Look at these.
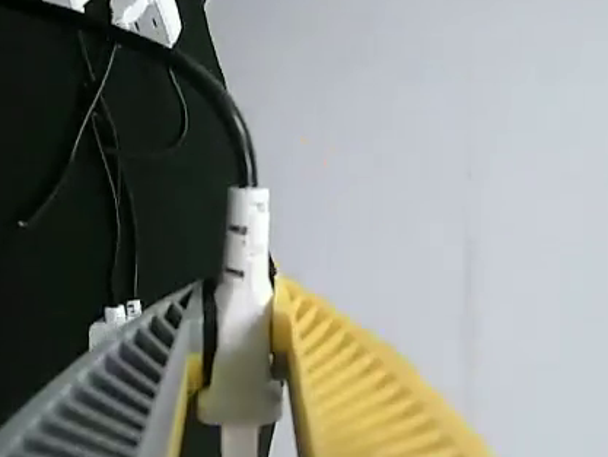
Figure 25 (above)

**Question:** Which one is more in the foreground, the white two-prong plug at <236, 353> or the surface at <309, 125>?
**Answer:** The white two-prong plug at <236, 353>

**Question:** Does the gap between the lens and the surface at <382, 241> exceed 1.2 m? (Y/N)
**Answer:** N

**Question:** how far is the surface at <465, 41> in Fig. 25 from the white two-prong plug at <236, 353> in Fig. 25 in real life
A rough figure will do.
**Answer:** 0.92 m

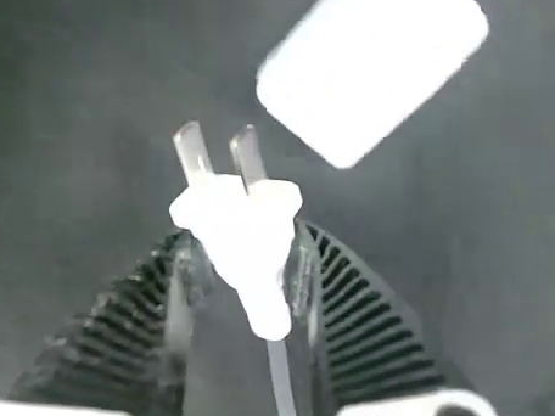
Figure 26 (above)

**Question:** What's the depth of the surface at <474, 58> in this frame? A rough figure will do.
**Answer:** 0.15 m

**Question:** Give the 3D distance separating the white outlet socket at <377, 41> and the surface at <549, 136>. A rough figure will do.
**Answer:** 0.07 m

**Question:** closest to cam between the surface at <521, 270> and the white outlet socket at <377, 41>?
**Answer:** The white outlet socket at <377, 41>

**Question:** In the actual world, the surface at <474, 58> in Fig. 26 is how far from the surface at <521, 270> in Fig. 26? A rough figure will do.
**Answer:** 0.08 m

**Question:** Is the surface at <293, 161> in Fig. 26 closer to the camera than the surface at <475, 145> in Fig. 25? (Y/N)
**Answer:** Y

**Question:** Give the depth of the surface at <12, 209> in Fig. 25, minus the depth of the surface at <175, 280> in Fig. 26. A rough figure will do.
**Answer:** 0.18 m

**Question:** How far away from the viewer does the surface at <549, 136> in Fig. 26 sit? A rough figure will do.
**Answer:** 0.16 m

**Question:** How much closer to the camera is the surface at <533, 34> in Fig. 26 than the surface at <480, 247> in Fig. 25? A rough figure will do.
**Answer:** 0.71 m

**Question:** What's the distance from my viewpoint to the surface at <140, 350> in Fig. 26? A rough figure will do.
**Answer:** 0.09 m

